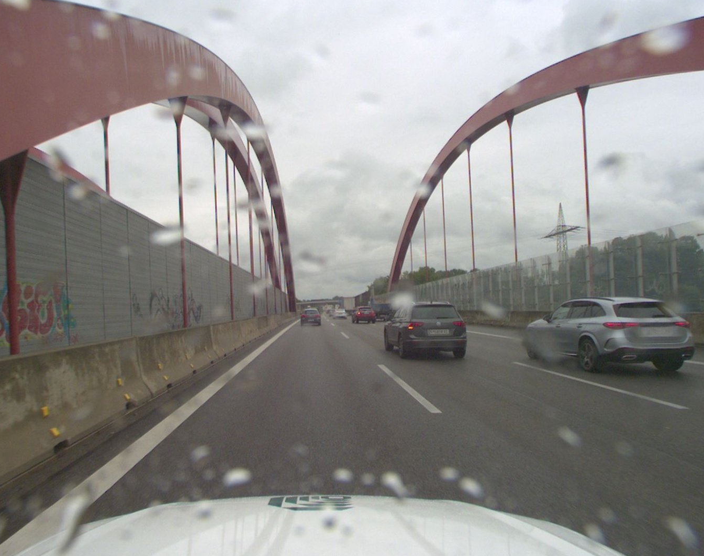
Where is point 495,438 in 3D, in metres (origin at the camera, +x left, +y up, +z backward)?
(-1.58, -1.80, -5.83)

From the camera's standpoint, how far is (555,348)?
521 inches

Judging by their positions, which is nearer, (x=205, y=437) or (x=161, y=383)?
(x=205, y=437)

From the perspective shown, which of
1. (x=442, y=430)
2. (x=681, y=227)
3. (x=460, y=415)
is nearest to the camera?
(x=442, y=430)

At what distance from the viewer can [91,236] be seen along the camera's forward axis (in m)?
12.4

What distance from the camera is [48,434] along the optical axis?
4808 mm

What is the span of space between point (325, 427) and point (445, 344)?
713 cm

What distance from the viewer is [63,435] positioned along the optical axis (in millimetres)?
4991

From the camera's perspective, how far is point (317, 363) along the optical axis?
44.2 ft

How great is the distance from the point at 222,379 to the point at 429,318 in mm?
5583

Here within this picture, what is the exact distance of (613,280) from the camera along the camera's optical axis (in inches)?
950

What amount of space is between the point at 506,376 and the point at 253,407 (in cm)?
558

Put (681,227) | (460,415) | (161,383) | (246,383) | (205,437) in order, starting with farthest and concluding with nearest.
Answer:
(681,227) > (246,383) > (161,383) > (460,415) > (205,437)

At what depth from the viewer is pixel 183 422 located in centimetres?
650

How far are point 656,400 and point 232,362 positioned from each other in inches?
387

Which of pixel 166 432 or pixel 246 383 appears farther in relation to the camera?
pixel 246 383

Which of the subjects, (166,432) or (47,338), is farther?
(47,338)

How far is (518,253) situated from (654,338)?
1139 inches

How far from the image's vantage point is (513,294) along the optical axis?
36.1 metres

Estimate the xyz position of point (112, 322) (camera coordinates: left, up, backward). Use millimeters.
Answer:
(6664, -1220, -13376)

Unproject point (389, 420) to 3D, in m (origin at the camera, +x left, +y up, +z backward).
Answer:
(-0.46, -1.85, -6.66)

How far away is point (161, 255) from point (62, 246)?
749cm

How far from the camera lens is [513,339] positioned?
22.5 m
